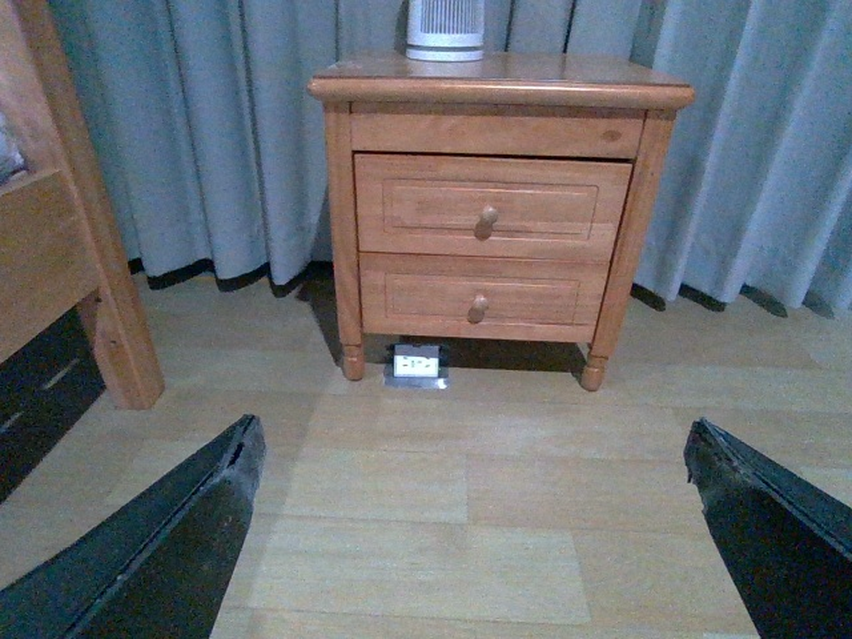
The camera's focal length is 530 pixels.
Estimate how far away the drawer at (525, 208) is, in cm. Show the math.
Real span: about 36.2 cm
Edge pixels: (356, 201), (621, 212)
Span in pixels = sqrt((621 - 356)^2 + (212 - 201)^2) = 265 px
Distance from the camera = focal length * real span / span in pixels = 530 * 36.2 / 265 = 72.4 cm
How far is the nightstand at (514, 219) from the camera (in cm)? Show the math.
Real span: about 43.3 cm
Edge pixels: (331, 211), (645, 225)
Span in pixels = sqrt((645 - 331)^2 + (225 - 211)^2) = 314 px
Distance from the camera = focal length * real span / span in pixels = 530 * 43.3 / 314 = 73.1 cm
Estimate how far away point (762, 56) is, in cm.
85.2
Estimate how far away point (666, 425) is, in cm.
86.2
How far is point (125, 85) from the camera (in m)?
0.88
